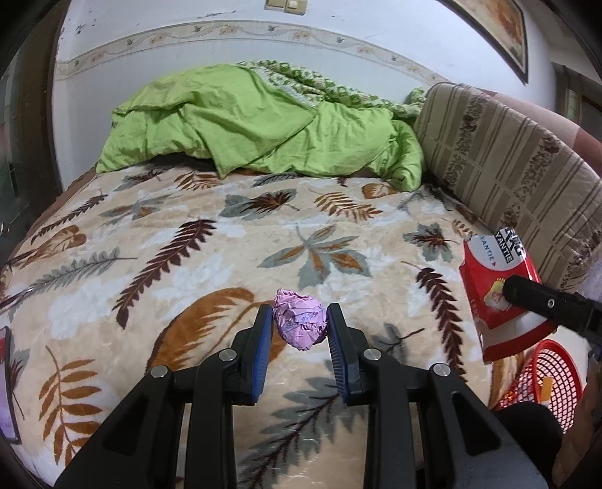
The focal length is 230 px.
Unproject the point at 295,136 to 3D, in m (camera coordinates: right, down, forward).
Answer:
(-0.014, -0.334, 0.620)

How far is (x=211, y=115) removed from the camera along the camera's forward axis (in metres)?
0.483

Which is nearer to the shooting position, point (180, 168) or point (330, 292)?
point (330, 292)

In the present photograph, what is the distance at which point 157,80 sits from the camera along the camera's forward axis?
50.7cm

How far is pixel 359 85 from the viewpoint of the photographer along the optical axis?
0.834m

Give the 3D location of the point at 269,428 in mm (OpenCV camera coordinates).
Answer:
(-23, 137, 139)

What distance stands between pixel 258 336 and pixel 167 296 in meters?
0.193

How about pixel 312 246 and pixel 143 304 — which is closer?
pixel 143 304

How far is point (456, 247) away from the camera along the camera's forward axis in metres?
0.417

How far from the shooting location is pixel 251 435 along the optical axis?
13.1 cm

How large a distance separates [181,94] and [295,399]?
2.232ft

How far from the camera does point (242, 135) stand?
52.7 centimetres

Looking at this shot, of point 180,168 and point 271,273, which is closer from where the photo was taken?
point 271,273

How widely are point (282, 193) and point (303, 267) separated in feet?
0.780

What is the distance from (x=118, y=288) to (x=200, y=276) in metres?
0.113

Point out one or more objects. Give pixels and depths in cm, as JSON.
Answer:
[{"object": "pink paper ball", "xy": [300, 324], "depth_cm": 10.0}, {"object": "bed", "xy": [188, 240], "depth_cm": 32.0}]

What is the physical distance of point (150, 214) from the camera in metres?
0.358

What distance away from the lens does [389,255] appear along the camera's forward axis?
1.180 ft
